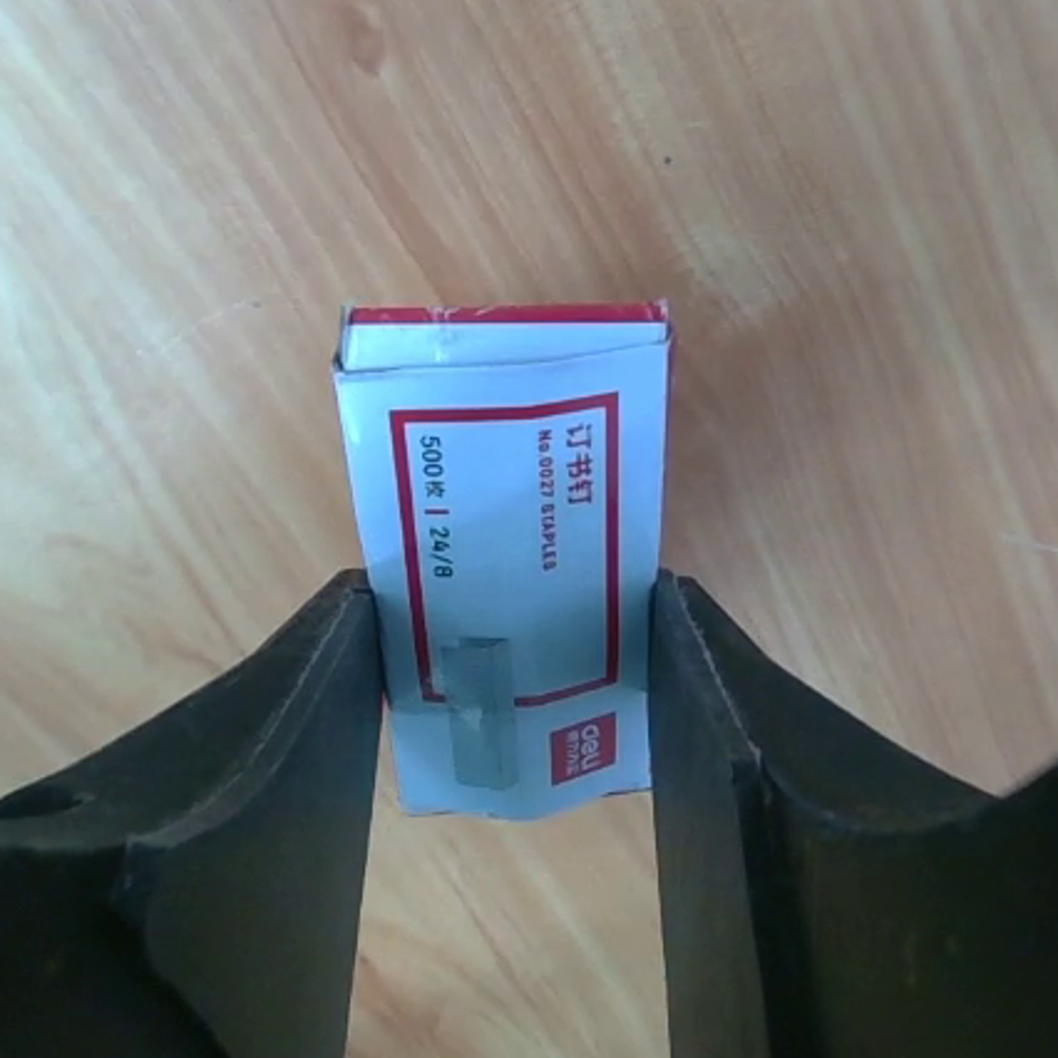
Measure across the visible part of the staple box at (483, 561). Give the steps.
Real size ≈ 3.6 cm
Endpoints: (366, 561), (656, 561)
Size in pixels = 656 - 366 = 290 px
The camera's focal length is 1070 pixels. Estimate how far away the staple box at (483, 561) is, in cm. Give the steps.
Depth = focal length · real size / size in pixels = 1070 · 3.6 / 290 = 13.3 cm
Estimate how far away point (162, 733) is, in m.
0.089
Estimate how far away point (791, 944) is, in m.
0.061
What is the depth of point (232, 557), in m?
0.182
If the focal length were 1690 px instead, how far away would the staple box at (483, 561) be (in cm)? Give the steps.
Depth = focal length · real size / size in pixels = 1690 · 3.6 / 290 = 21.0 cm
